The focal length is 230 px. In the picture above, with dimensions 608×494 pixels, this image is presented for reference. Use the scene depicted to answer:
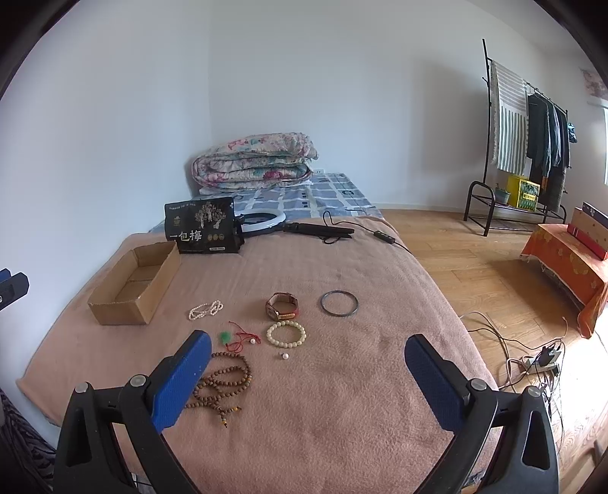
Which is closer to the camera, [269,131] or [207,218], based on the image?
[207,218]

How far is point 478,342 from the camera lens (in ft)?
2.157

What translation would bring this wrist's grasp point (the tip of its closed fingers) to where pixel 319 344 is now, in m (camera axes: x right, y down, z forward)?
(0.019, 0.088, 0.220)

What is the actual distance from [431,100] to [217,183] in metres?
1.789

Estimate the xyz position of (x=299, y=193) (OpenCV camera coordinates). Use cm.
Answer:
(-3.2, -36.5, 117.4)

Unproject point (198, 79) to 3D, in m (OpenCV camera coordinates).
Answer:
(-0.752, -1.292, 1.122)

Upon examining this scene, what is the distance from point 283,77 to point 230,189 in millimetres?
981

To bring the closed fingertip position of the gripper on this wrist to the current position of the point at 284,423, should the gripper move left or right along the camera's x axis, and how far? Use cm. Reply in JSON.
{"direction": "left", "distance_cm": 2.7}

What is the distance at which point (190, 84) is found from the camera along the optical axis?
1038 millimetres

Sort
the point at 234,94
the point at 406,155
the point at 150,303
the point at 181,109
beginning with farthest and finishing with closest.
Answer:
the point at 406,155, the point at 234,94, the point at 181,109, the point at 150,303

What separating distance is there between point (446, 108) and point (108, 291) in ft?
7.781

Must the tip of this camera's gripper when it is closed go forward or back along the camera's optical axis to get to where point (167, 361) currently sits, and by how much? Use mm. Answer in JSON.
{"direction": "back", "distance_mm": 51}

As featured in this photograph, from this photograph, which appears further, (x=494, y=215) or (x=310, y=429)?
(x=494, y=215)

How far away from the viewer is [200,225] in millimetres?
596

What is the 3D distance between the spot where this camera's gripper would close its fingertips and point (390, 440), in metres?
0.215

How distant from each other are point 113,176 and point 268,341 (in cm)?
84.5

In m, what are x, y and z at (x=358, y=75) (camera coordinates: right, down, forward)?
(0.396, -1.426, 1.311)

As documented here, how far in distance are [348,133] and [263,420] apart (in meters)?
1.820

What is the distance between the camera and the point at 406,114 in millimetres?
1453

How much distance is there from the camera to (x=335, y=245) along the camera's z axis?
634 millimetres

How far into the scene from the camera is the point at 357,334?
35.9 centimetres

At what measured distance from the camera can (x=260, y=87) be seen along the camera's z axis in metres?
1.356

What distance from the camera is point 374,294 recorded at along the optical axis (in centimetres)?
44.4

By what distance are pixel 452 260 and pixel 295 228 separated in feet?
3.202

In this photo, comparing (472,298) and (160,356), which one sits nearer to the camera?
(160,356)

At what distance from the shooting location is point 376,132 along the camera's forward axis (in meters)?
1.553

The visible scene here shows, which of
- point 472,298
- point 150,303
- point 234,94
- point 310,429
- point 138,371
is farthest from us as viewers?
point 234,94
